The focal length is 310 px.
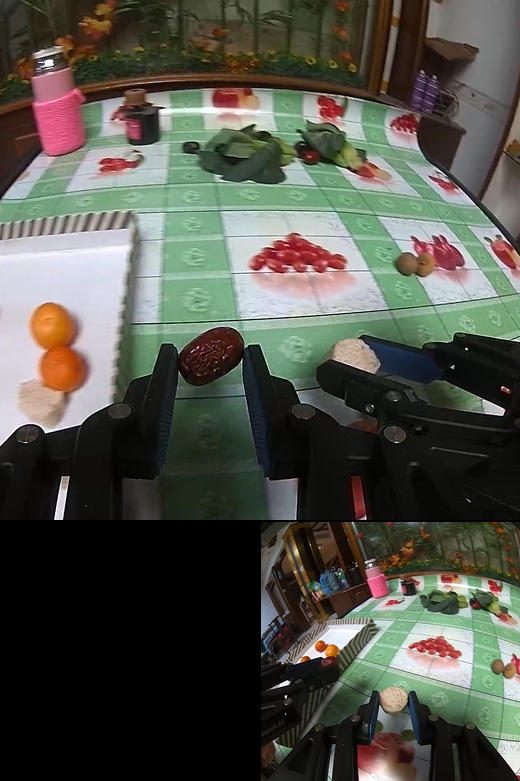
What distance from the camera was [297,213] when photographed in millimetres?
339

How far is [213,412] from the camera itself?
16.9 cm

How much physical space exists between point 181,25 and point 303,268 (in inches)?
48.93

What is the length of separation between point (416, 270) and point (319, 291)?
0.120m

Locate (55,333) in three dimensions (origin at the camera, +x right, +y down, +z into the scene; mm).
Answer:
(-131, 47, 162)

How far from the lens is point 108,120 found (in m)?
0.493

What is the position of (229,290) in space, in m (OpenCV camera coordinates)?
(-0.024, 0.024, 0.244)

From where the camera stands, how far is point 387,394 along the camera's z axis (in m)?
0.116

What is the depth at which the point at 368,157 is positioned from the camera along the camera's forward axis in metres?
0.525

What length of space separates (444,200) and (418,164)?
140mm

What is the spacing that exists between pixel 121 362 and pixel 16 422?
3.59 inches

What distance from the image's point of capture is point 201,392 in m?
0.178

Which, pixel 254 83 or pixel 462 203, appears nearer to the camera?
pixel 462 203

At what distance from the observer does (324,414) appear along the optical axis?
0.076 m

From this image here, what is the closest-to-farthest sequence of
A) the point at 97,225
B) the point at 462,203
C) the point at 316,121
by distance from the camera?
the point at 97,225 < the point at 462,203 < the point at 316,121

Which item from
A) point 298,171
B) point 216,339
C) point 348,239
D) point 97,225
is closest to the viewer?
point 216,339

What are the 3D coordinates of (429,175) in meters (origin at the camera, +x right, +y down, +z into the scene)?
(0.345, -0.170, 0.533)

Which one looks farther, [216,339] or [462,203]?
[462,203]

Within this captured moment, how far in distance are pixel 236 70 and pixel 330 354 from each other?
4.228 ft

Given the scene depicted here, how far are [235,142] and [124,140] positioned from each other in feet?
0.695

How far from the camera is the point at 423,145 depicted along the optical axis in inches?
54.65

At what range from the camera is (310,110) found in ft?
1.845

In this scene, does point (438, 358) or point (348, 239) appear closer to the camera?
point (438, 358)
